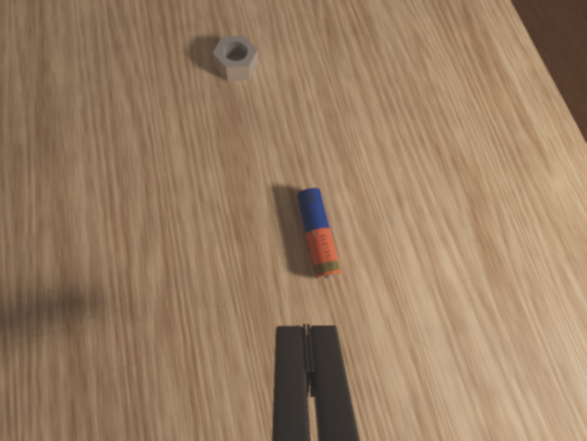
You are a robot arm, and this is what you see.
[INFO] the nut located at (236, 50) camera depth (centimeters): 30.9
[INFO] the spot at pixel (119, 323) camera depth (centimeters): 23.9
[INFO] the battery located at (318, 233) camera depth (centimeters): 25.3
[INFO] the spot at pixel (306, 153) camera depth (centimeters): 29.2
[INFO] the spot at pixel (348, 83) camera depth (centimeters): 31.8
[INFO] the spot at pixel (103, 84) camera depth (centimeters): 29.3
